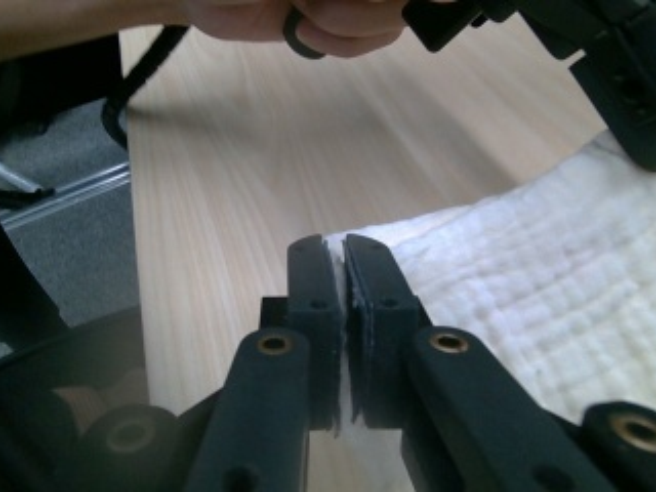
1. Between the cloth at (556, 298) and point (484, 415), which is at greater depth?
The cloth at (556, 298) is farther.
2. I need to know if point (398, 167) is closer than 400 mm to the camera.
Yep
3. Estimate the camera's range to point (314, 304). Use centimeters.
Depth: 7.9 cm.
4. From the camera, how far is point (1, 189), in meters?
It's 1.262 m away.
